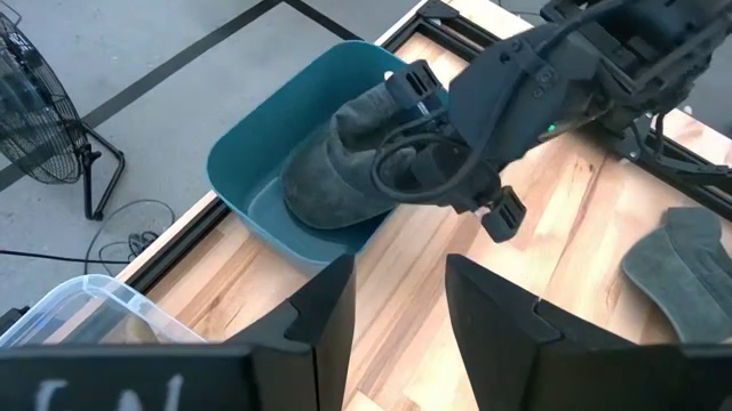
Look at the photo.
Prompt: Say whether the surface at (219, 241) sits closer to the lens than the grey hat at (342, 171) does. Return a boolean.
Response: false

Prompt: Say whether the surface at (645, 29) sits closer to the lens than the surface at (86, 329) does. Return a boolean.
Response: true

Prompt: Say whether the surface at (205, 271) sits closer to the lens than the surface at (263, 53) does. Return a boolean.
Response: true

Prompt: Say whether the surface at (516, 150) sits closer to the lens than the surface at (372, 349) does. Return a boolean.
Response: true

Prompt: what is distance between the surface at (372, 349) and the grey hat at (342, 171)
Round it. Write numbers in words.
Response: twenty-one centimetres

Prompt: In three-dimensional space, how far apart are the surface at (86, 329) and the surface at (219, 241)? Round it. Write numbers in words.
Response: eighteen centimetres

